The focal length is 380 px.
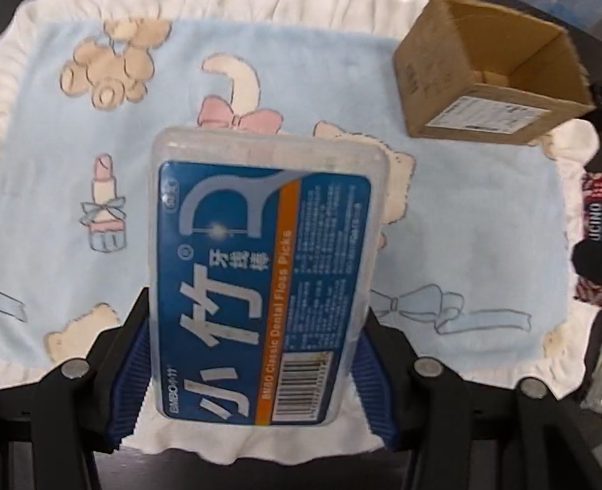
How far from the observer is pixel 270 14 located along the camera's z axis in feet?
1.272

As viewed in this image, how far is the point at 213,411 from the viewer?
9.7 centimetres

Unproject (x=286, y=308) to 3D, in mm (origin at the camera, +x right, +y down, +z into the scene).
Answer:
(-3, 15, 87)

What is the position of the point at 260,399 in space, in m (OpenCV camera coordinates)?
(-0.010, 0.042, 0.096)

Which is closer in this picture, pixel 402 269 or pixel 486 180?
pixel 402 269

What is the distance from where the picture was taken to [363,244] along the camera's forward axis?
0.086 meters

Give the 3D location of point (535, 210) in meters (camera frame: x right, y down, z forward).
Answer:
(0.312, -0.034, 0.427)

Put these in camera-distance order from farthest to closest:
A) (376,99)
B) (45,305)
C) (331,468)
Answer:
1. (376,99)
2. (331,468)
3. (45,305)

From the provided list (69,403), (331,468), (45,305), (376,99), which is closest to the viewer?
(69,403)

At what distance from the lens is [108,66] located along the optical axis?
344 mm

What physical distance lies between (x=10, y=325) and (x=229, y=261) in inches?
14.28

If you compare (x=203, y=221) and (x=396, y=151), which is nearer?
(x=203, y=221)

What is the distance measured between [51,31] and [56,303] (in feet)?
1.066

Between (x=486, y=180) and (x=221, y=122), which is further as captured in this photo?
(x=486, y=180)

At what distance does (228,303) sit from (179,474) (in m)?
0.347

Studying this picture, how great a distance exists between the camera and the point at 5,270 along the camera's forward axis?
303 mm

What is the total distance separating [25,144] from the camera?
317 mm

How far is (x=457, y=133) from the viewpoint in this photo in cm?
39.3

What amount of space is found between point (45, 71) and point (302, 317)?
1.421 feet

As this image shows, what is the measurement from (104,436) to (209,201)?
0.181ft

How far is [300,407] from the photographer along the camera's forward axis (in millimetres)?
100

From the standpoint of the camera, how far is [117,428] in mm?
66

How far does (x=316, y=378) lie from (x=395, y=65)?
40.2cm
